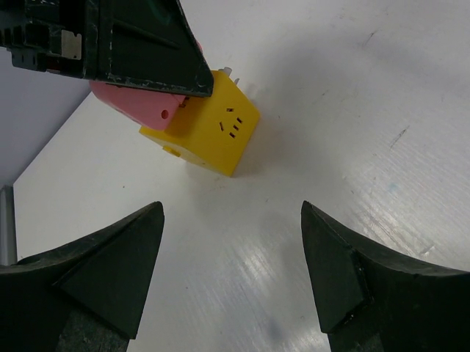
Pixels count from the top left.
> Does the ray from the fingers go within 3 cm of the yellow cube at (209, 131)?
yes
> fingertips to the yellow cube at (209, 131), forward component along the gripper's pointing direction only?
6.9 cm in the pointing direction.
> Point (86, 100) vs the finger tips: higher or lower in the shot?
Point (86, 100) is higher in the shot.
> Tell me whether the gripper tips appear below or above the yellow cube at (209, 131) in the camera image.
The gripper tips appear below the yellow cube at (209, 131) in the camera image.
